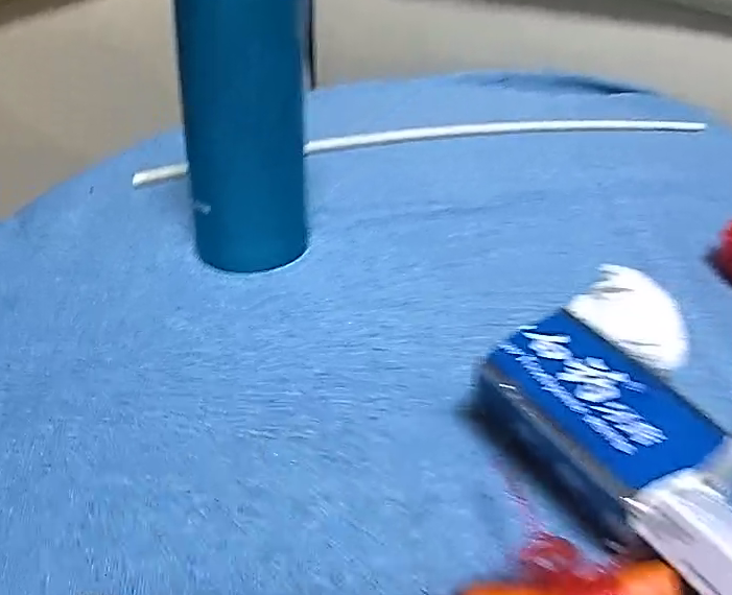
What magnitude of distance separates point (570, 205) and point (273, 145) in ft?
0.707

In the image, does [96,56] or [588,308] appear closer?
[588,308]

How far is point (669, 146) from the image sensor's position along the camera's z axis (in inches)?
21.87

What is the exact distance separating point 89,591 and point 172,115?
633mm

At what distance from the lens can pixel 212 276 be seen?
335mm

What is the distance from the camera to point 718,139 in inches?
23.69

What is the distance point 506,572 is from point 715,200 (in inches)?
15.53

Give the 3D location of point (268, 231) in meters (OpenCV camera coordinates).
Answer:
(-0.050, -0.035, 0.332)

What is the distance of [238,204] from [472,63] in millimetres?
447

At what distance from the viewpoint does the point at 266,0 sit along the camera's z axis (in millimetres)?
267

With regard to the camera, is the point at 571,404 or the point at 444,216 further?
the point at 444,216

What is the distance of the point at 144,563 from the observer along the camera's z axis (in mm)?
193

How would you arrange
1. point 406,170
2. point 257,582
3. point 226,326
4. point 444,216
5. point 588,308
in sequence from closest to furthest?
point 257,582 → point 588,308 → point 226,326 → point 444,216 → point 406,170

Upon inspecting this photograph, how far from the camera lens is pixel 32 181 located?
77.2 centimetres

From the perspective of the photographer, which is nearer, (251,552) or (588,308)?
(251,552)

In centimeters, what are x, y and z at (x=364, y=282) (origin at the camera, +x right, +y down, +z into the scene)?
(-0.1, -0.8, 33.2)

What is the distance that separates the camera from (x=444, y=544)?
0.203 metres

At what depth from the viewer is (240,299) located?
1.045ft

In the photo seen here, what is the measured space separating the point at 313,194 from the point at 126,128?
0.425 m

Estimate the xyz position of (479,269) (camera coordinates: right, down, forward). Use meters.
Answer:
(0.061, -0.016, 0.346)

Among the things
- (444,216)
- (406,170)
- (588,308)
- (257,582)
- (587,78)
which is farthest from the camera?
(587,78)

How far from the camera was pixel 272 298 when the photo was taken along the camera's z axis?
0.320m

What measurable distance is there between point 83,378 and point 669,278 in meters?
0.322
